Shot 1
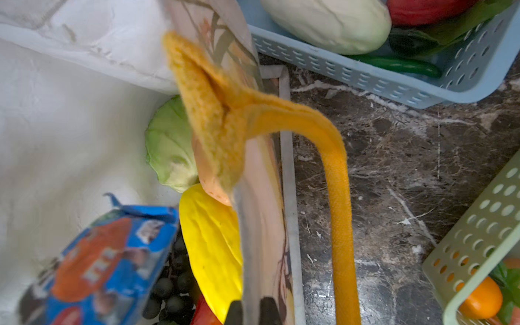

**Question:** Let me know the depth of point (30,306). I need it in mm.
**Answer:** 77 mm

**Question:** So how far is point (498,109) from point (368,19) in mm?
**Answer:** 141 mm

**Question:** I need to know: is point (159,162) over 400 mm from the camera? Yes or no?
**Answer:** no

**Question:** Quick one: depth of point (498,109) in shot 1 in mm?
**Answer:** 227 mm

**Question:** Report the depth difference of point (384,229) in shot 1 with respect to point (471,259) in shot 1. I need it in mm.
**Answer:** 73 mm

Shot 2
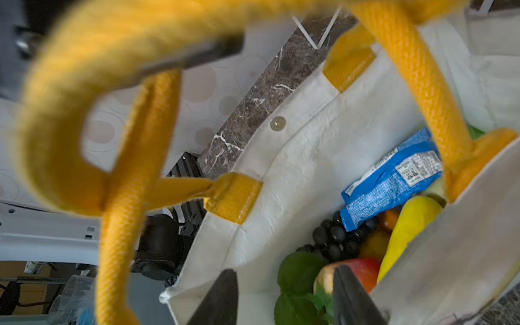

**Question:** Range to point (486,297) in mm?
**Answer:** 158 mm

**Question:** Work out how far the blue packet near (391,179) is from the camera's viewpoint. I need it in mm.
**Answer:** 249 mm

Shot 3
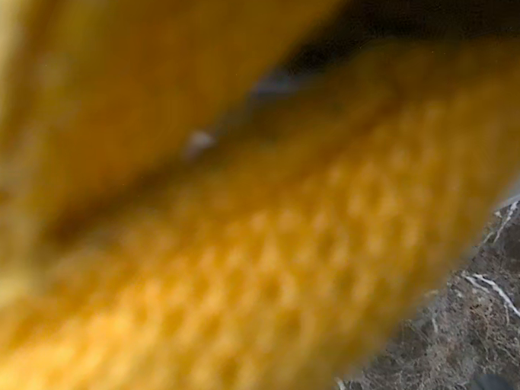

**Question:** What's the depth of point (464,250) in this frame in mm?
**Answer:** 38 mm

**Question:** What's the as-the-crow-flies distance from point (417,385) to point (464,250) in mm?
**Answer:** 453 mm

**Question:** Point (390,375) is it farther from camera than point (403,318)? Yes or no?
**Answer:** yes

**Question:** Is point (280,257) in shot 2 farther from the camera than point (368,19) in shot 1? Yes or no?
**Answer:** yes

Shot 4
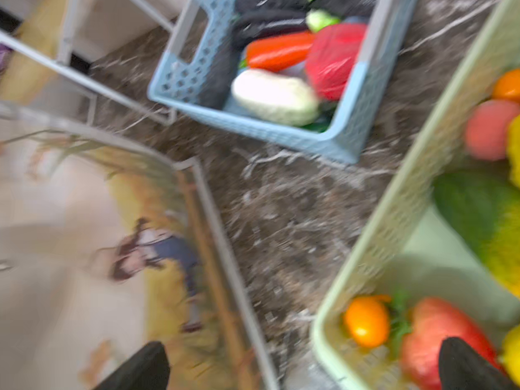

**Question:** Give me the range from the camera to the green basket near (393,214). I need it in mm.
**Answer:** 184 mm

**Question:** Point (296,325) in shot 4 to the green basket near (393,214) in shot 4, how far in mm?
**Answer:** 160 mm

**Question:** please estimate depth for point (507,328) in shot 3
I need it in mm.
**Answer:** 447 mm

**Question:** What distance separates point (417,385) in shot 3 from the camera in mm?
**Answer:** 450 mm

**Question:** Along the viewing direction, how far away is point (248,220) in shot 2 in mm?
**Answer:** 246 mm

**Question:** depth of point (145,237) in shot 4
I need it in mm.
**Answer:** 292 mm

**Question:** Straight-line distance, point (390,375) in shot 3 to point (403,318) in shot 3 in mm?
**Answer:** 467 mm

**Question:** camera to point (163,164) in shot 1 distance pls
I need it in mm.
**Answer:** 221 mm

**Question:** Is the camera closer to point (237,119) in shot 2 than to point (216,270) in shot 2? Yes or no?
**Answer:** no

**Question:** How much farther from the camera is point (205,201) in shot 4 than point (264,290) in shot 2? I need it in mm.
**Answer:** 122 mm

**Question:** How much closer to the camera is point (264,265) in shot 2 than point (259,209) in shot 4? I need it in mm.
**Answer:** 81 mm

